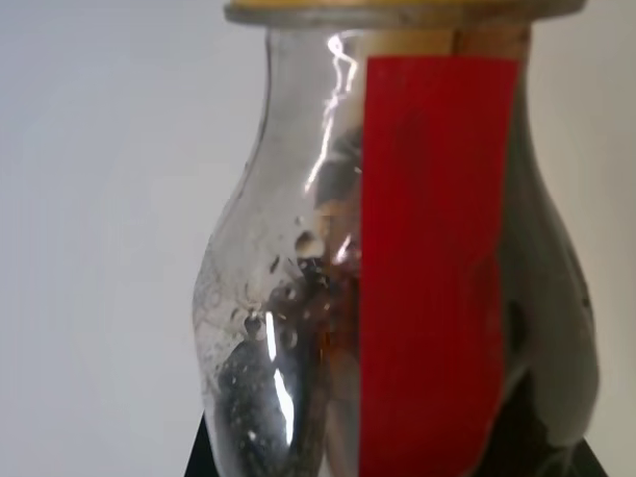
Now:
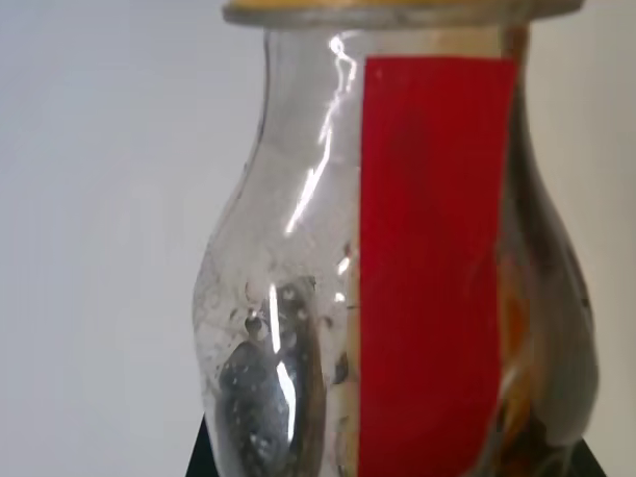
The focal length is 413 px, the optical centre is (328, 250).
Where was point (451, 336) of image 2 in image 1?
on the gripper
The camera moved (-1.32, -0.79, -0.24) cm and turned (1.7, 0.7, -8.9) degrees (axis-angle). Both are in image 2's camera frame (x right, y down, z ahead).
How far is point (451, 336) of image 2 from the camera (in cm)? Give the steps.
Same point in image 1: it moves with the camera, so can't triangulate
Depth by eye ~ 8.0 cm
